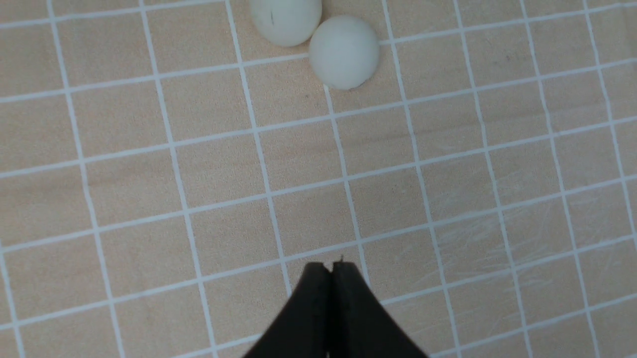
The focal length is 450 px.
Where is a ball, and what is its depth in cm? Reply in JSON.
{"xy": [344, 43], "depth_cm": 23.8}
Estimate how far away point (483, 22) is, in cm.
29.2
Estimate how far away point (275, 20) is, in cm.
23.5
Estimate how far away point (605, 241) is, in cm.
30.2
